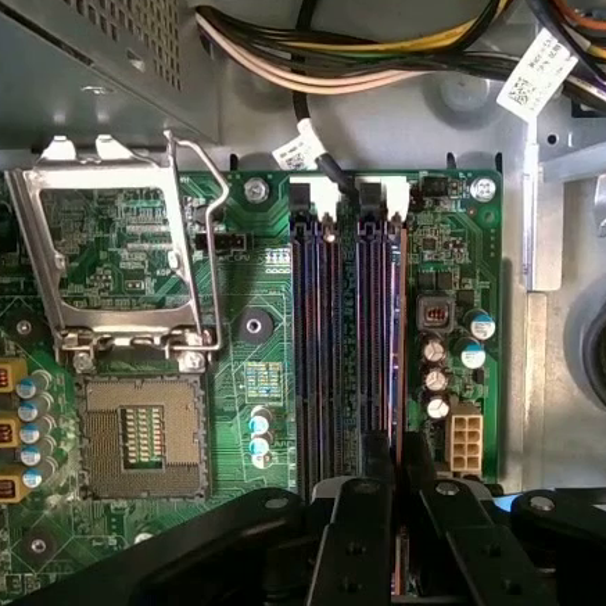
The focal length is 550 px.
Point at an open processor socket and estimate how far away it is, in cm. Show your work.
Location: (142, 431)
Edge pixels: (84, 438), (204, 436)
Span in pixels = sqrt((204 - 84)^2 + (438 - 436)^2) = 120 px
Actual span: about 4.0 cm
Depth = focal length * actual span / span in pixels = 550 * 4.0 / 120 = 18.3 cm
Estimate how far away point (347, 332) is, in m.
0.18
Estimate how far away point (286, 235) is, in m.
0.18
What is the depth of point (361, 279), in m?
0.17
